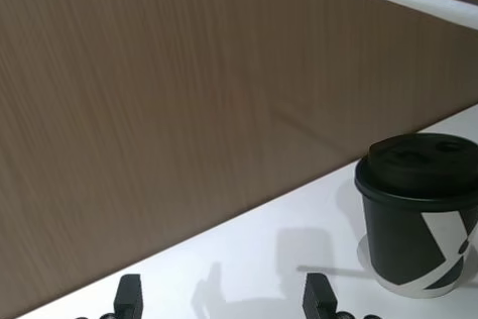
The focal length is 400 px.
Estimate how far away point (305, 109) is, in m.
0.439
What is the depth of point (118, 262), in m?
0.404
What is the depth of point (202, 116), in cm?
38.5
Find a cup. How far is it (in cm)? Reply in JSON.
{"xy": [426, 185], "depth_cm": 24.7}
